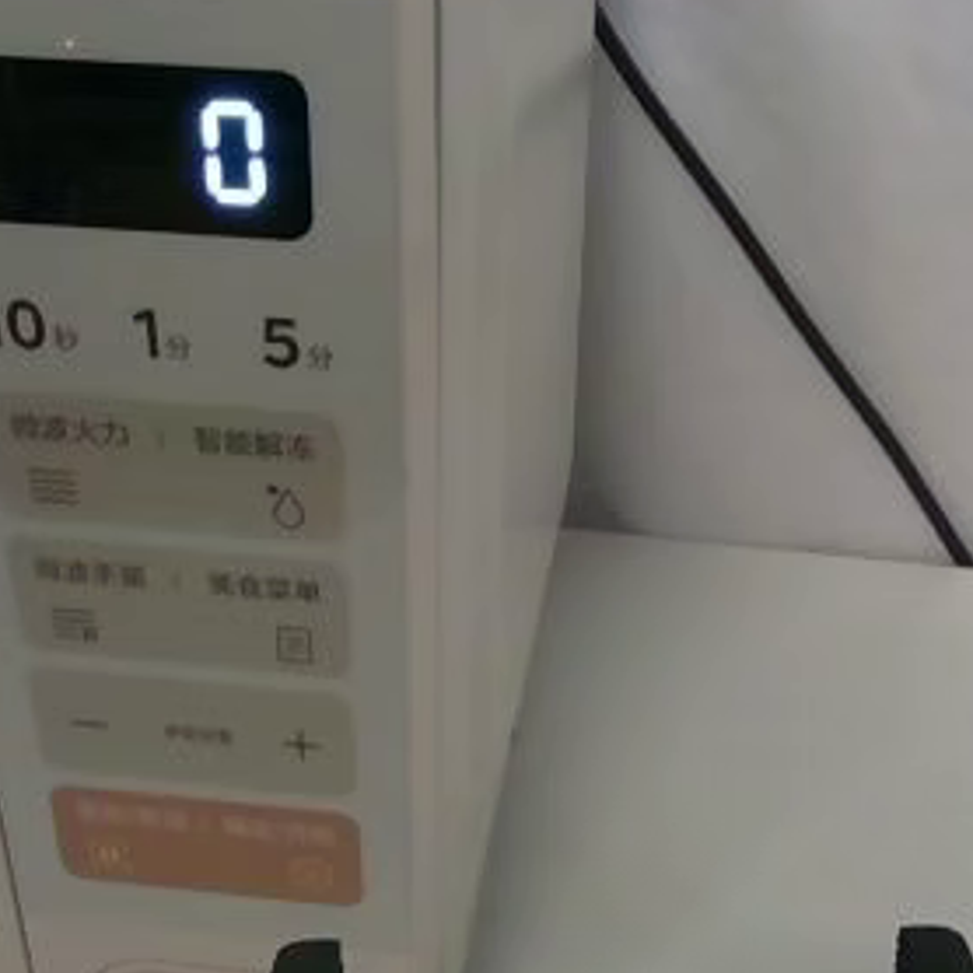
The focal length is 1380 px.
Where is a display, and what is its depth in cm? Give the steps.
Pixel: (124, 145)
Edges: (122, 230), (132, 66)
Size in the image = √((132 - 122)² + (230 - 66)²) = 164 px
Real size ≈ 2.3 cm
Depth = focal length · real size / size in the image = 1380 · 2.3 / 164 = 19.4 cm
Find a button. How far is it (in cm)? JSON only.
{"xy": [243, 474], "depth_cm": 21.7}
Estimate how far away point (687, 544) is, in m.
0.54
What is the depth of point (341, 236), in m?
0.20
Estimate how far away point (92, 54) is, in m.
0.19
